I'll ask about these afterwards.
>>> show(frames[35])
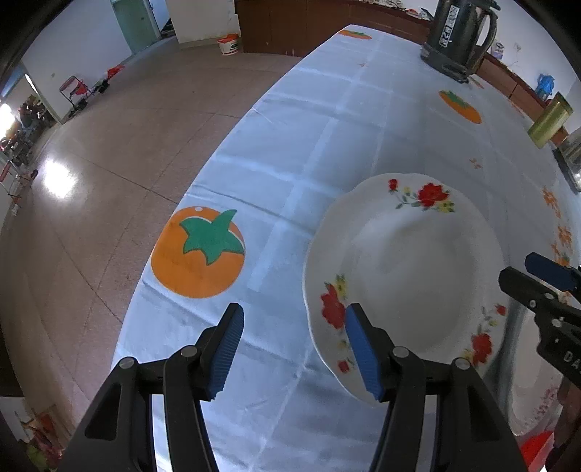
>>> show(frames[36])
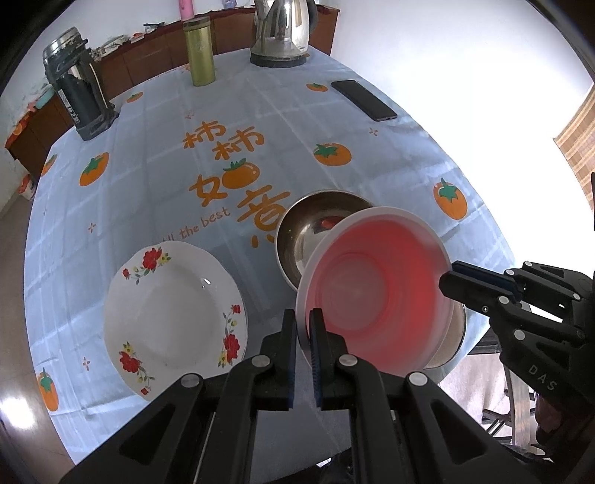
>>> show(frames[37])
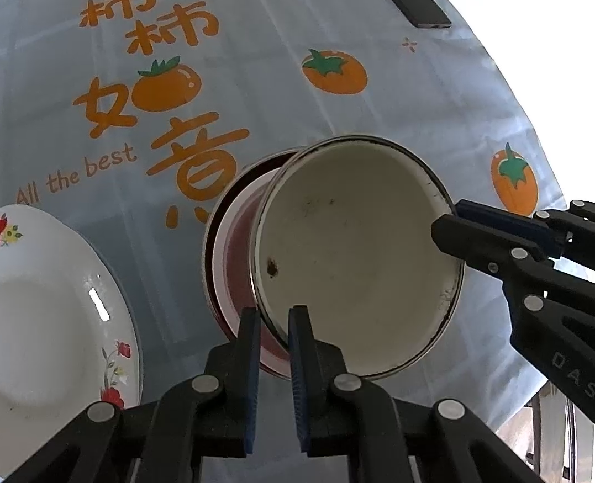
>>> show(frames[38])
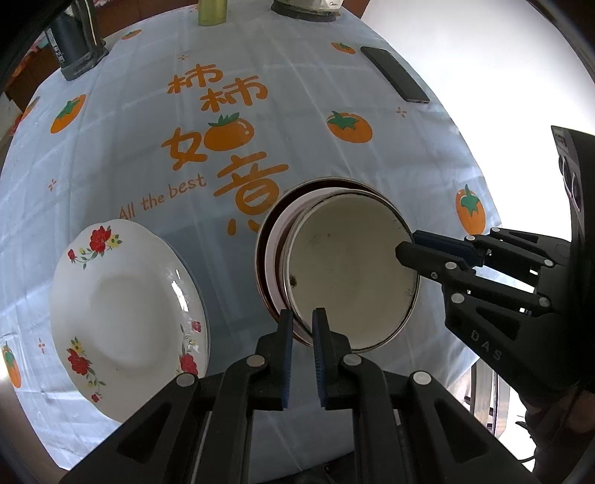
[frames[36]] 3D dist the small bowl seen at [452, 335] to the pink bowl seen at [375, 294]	149 millimeters
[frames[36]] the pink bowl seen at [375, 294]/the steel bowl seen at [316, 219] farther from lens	The steel bowl
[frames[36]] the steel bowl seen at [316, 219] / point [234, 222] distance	110 millimeters
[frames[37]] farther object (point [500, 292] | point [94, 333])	Point [500, 292]
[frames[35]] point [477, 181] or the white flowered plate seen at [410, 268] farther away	Point [477, 181]
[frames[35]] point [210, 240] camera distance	176 millimeters
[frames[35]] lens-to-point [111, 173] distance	1291 millimeters
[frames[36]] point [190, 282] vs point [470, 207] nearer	Point [190, 282]
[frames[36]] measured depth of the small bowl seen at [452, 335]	221 millimeters
